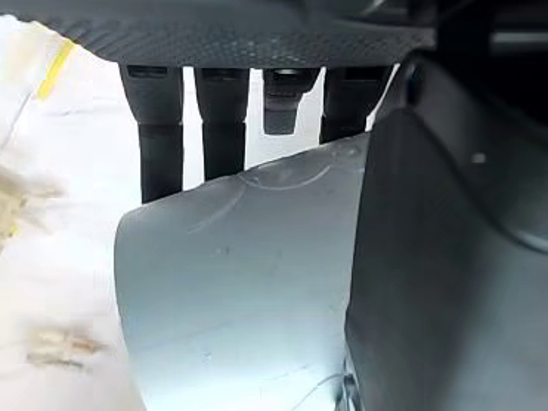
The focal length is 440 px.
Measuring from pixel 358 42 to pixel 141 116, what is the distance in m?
0.088

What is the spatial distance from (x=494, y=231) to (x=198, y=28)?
5.1cm

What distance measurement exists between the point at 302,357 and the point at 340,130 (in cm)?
7.3

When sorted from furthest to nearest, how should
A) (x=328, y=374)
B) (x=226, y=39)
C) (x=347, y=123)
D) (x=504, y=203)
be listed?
(x=347, y=123) > (x=328, y=374) > (x=226, y=39) > (x=504, y=203)

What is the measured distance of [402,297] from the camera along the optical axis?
6.3cm

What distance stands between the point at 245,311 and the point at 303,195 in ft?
0.095

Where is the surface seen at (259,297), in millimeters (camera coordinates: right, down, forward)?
(-3, 20, 97)

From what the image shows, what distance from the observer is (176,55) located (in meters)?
0.084

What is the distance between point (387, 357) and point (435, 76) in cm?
4.2

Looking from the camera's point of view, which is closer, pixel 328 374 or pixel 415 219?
pixel 415 219

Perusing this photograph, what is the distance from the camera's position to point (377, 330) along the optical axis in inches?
2.82

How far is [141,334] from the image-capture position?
10.2cm

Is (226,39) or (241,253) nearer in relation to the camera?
(226,39)

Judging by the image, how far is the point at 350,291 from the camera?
0.086m

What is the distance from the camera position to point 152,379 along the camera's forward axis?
0.101 m

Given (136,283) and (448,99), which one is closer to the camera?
(448,99)

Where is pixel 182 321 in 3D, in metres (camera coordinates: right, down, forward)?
(-0.020, 0.026, 0.100)

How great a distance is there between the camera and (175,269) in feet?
0.340

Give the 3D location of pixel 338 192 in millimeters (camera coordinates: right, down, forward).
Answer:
(15, -3, 103)

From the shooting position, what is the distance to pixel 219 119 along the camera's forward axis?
14.4 cm

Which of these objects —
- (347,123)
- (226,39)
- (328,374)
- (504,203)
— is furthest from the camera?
(347,123)

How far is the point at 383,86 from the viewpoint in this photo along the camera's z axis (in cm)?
12.0

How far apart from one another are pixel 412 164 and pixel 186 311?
64mm
